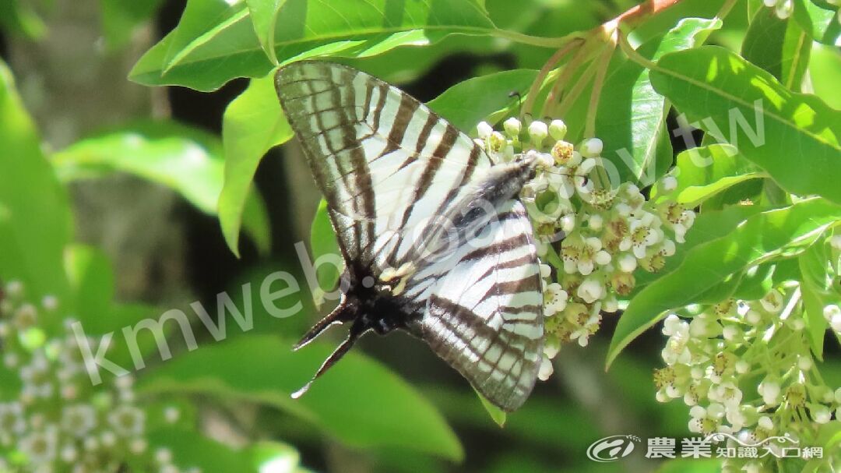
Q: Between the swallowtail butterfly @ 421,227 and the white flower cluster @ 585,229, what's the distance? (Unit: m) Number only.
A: 0.025
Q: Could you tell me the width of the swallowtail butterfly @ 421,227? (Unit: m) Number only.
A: 0.053
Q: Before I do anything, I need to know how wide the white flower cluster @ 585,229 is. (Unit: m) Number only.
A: 0.026
